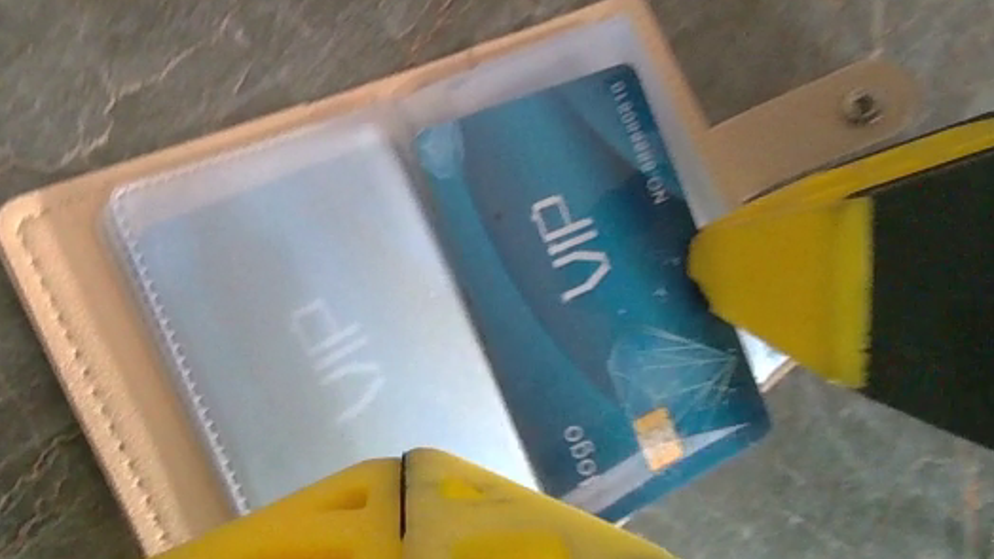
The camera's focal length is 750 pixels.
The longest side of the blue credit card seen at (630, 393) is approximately 8.4 cm.
